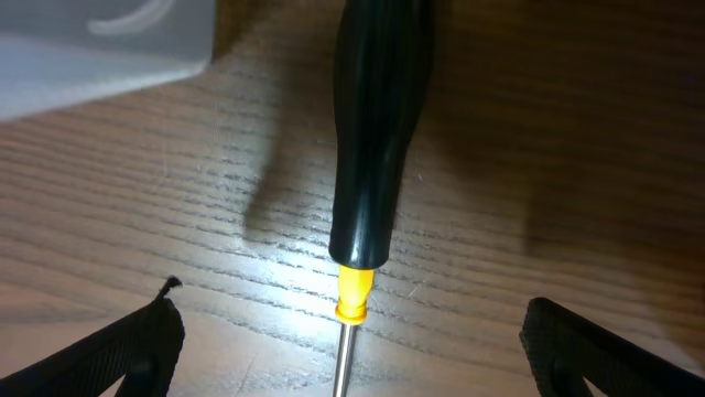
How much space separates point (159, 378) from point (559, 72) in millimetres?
128

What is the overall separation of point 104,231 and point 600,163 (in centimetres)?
16.3

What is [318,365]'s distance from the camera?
0.453 feet

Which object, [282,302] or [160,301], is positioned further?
[282,302]

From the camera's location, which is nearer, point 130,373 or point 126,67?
point 130,373

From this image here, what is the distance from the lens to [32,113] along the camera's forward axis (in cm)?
11.4

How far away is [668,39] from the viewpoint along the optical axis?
90mm

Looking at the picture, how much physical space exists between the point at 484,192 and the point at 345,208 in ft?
0.143

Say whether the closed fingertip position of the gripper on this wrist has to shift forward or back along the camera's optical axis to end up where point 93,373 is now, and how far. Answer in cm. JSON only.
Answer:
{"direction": "back", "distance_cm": 3.1}

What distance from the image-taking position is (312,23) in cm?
9.7

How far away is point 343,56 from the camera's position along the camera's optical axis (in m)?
0.084

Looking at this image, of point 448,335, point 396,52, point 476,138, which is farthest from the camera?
point 448,335

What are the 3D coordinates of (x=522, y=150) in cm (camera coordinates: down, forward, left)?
(-1.3, 10.3, -5.0)

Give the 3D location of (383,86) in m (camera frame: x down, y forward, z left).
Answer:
(-0.025, 0.082, -0.008)

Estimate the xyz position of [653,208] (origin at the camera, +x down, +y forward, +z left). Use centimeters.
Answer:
(0.3, 10.4, -9.0)

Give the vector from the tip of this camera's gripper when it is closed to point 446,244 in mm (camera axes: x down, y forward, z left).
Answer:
(-20, 20, -32)

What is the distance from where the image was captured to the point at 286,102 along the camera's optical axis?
4.14 inches

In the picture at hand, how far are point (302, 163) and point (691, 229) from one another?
11.8cm

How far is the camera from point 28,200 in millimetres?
126

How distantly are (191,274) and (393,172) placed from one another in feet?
0.278

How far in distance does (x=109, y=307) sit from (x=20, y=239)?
0.040 metres

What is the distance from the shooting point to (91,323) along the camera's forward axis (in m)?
0.143

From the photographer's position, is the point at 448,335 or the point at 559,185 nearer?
the point at 559,185

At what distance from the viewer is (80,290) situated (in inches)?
5.40

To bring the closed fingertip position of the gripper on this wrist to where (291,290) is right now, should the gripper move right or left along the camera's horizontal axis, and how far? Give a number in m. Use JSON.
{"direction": "left", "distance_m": 0.020}

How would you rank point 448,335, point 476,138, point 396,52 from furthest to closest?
point 448,335
point 476,138
point 396,52

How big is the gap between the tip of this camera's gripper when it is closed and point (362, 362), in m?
0.050
